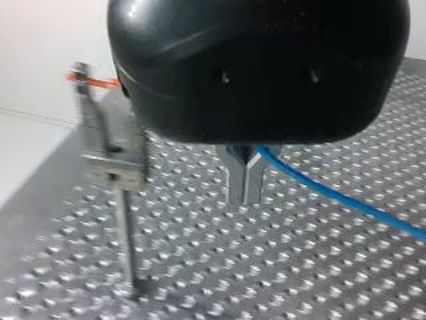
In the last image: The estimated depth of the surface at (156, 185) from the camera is 37 centimeters.
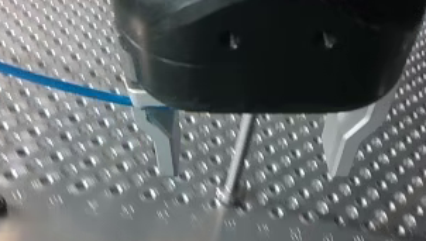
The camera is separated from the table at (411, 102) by 41 centimeters.
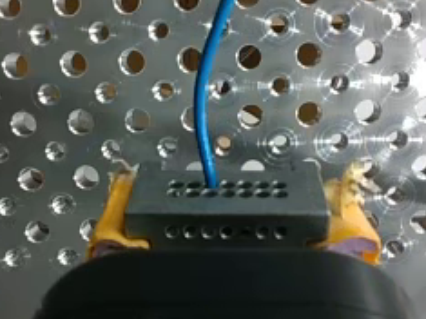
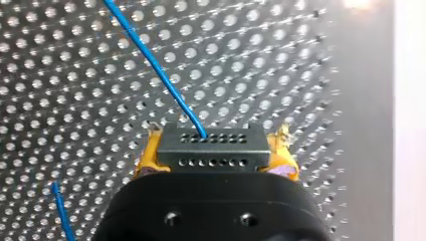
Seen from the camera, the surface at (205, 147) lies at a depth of 12 centimeters.
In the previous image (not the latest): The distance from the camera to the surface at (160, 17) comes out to 18 centimeters.
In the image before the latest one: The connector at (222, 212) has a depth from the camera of 12 centimeters.
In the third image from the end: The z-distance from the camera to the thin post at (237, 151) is 25 centimeters.
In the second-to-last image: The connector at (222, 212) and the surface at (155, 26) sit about 9 centimeters from each other.
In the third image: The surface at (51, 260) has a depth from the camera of 21 centimeters.
